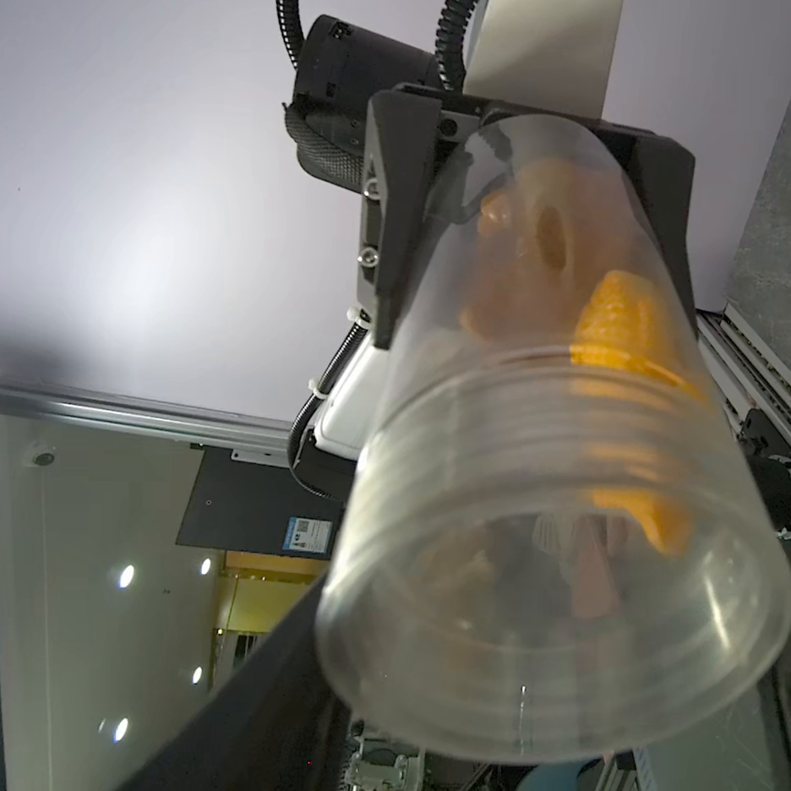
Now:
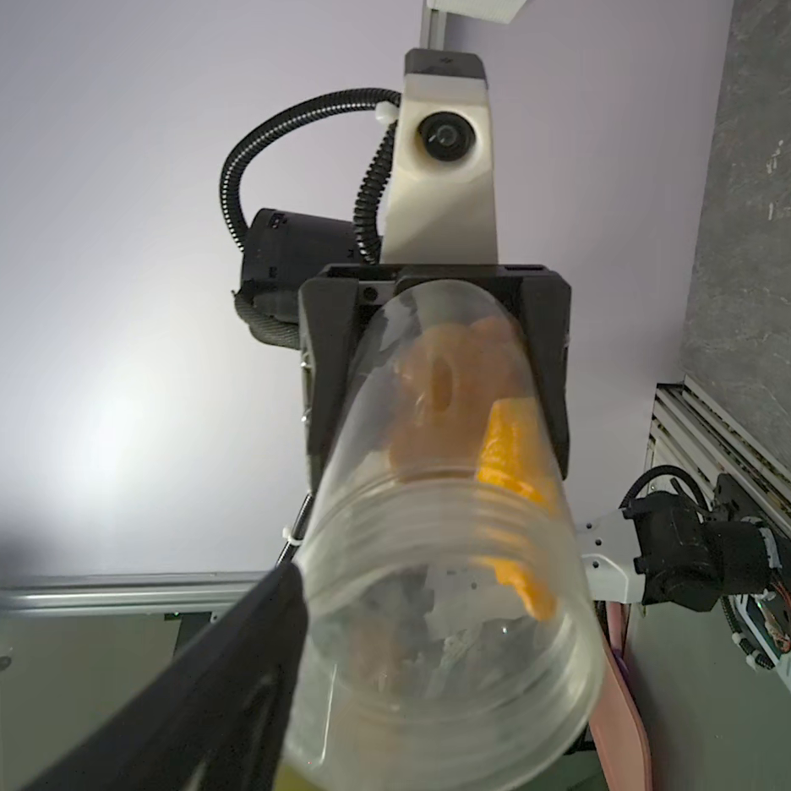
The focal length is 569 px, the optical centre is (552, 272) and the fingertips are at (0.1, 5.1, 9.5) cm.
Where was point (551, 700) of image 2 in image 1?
[698, 648]
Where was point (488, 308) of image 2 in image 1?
[602, 158]
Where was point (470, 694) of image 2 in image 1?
[581, 621]
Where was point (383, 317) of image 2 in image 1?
[465, 153]
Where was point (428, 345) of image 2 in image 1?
[531, 187]
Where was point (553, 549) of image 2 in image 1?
[714, 455]
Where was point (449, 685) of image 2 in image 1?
[553, 606]
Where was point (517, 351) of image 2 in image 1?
[636, 217]
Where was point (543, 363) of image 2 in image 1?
[665, 239]
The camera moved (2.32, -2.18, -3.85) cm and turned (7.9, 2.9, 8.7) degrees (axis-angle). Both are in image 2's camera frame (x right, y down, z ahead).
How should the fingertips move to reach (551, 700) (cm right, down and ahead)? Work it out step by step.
Same point in image 1: (698, 648)
Lens distortion: small
With the camera's turn undone = (698, 648) rotated by (-7.9, -2.9, -8.7) degrees = (748, 737)
Disparity in x = 748 − 551 = 197 px
Pixels from centre = 748 − 552 = 196 px
Depth = (focal length × move right − pixels from centre × move ahead) / disparity = (569 × 2.32 − 196 × (-3.85)) / 197 = (1320.08 − (-754.6)) / 197 = 2074.68 / 197 = 10.5 cm
Right of the camera ≈ 0.0 cm
Down from the camera ≈ 7.4 cm
Offset = (right, down, depth) − fingertips = (0.0, 7.4, 10.5) − (0.1, 5.1, 9.5) = (-0.1, 2.3, 1.0) cm
Between the fingers? no
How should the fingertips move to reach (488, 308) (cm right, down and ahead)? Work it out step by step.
Same point in image 1: (602, 158)
Lens distortion: small, but non-square pixels can throw off triangulation
Depth by eye ≈ 19.8 cm
Right of the camera = (x − centre x) × depth / focal length = (488 − 552) × 19.8 / 569 = -2.2 cm
Down from the camera = (y − centre y) × depth / focal length = (308 − 272) × 19.8 / 569 = 1.3 cm
Offset = (right, down, depth) − fingertips = (-2.2, 1.3, 19.8) − (0.1, 5.1, 9.5) = (-2.3, -3.8, 10.3) cm
Between the fingers? no
